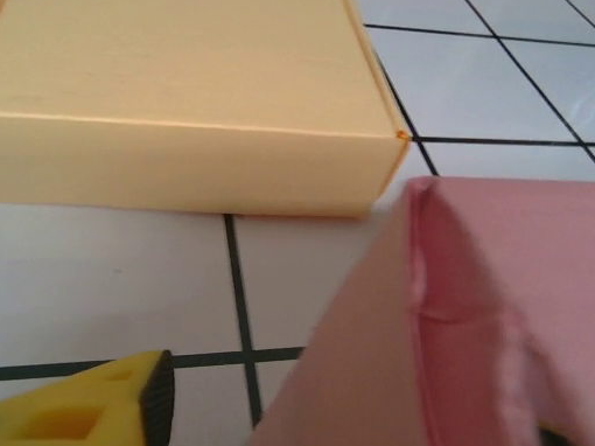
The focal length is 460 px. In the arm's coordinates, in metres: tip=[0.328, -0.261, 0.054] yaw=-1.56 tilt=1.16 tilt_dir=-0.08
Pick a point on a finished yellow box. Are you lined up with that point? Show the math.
Finished yellow box: at (170, 97)
Where the gripper would land if it went straight down: (211, 431)
Offset right in the image ≈ -0.023 m
Offset up in the image ≈ 0.090 m
Image right, in the arm's axes = (cos(yaw), sin(yaw)) = (cos(-1.56), sin(-1.56)) = (0.011, -1.000)
Image up, in the arm's axes = (-sin(yaw), cos(yaw)) = (1.000, 0.011)
Move = offset right × image right + offset up × image up = -0.023 × (0.011, -1.000) + 0.090 × (1.000, 0.011) = (0.090, 0.024) m
New position = tip + move = (0.328, -0.261) + (0.090, 0.024) = (0.418, -0.237) m
Length of the move = √(0.090² + 0.024²) = 0.093 m
Lined up (within 0.02 m)? 0.093 ≥ 0.02, so no
